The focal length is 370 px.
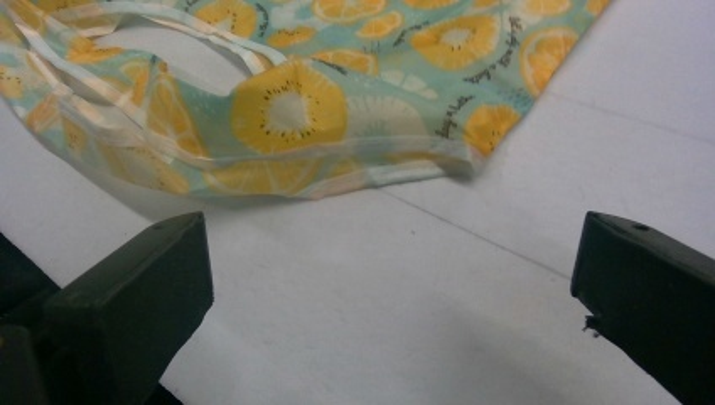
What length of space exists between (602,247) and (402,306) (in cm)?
7.3

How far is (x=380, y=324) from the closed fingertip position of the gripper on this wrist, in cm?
4.3

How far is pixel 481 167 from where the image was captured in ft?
0.541

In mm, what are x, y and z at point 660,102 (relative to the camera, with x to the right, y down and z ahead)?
(149, -49, 178)

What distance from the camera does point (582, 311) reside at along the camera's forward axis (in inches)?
5.07

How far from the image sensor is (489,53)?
18.5cm

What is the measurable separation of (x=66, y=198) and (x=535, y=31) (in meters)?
0.253

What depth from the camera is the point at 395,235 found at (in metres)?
0.151

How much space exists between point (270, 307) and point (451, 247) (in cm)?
7.4

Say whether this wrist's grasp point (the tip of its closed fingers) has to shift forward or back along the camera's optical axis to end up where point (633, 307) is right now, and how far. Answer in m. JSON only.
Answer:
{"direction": "back", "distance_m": 0.040}

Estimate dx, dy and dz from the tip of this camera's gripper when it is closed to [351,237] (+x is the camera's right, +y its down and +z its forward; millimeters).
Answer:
(-11, 8, 39)

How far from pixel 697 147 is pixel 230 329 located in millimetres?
213

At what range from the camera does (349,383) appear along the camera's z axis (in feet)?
0.404

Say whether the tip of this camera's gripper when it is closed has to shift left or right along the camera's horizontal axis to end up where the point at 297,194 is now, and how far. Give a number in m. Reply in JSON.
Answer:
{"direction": "left", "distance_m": 0.034}

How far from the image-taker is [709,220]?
0.144 metres

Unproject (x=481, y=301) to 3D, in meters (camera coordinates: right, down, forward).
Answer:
(0.046, 0.036, 0.134)

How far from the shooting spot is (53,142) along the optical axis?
192 mm

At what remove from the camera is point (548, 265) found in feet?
0.456

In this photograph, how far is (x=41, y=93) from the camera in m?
0.210

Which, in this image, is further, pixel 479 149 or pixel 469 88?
pixel 469 88

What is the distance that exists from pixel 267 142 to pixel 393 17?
13.8 cm

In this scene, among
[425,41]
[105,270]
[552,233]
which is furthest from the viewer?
[425,41]

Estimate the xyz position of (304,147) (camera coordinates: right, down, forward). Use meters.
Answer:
(-0.021, -0.022, 0.146)

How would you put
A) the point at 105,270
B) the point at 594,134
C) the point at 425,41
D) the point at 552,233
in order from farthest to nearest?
the point at 425,41, the point at 594,134, the point at 552,233, the point at 105,270

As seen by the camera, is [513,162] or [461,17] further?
[461,17]

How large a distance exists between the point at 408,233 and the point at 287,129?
64mm

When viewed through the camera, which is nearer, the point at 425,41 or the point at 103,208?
the point at 103,208
